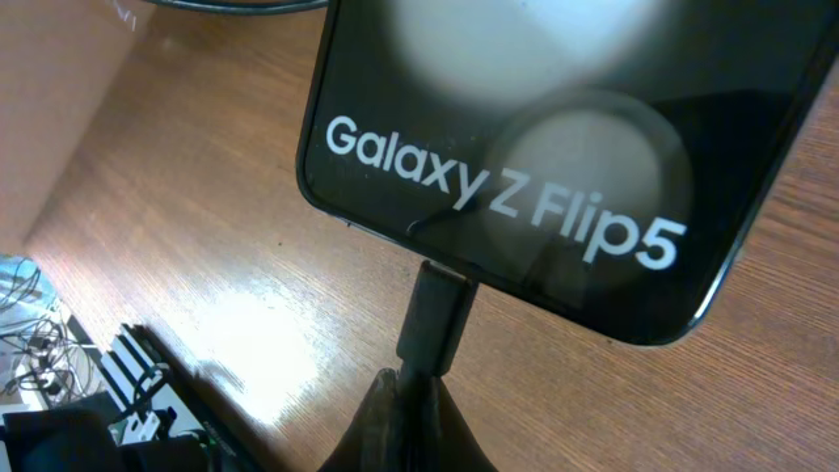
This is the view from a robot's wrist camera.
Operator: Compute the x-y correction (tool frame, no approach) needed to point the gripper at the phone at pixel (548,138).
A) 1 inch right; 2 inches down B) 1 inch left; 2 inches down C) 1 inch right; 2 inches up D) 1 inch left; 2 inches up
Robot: C)
